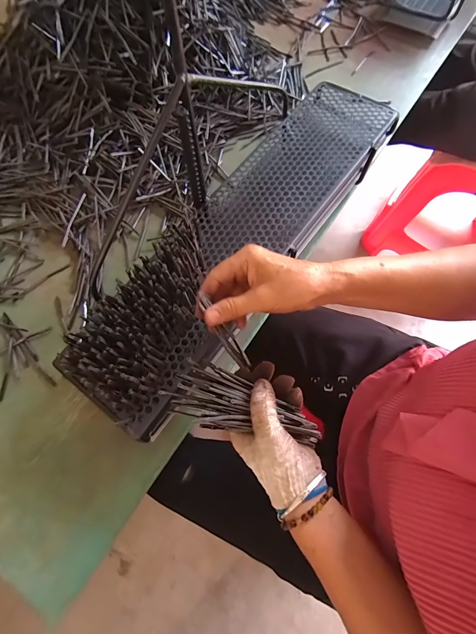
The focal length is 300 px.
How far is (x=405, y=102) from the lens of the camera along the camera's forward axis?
63.7 centimetres

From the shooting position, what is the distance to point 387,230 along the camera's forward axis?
1.06m

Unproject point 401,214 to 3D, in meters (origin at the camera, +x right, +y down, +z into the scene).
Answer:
(0.534, -0.333, 0.992)

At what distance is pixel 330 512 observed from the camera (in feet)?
0.95

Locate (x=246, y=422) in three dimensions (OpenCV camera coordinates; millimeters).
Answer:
(9, 109, 314)

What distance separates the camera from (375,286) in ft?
0.97

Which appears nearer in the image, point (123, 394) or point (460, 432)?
point (460, 432)

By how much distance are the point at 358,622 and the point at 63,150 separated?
0.75m

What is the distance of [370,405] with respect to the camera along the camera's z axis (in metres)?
0.39

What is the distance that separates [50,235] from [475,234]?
4.768ft

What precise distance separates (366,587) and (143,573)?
849 millimetres

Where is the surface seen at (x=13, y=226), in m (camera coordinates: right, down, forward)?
(-0.381, -0.154, 0.516)

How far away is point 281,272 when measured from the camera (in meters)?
0.28

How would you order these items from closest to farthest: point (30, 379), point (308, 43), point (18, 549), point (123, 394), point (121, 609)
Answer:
point (123, 394)
point (18, 549)
point (30, 379)
point (308, 43)
point (121, 609)

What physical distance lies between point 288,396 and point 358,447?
0.12 meters

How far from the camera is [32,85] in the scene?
0.54 m

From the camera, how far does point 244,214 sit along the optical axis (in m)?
0.42

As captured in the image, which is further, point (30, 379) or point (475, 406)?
point (30, 379)

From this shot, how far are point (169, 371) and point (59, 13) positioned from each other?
2.048 feet

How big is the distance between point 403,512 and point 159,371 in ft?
0.86

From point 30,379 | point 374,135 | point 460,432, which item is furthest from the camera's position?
point 374,135

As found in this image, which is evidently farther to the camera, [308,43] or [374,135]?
[308,43]

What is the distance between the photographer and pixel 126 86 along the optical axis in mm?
552
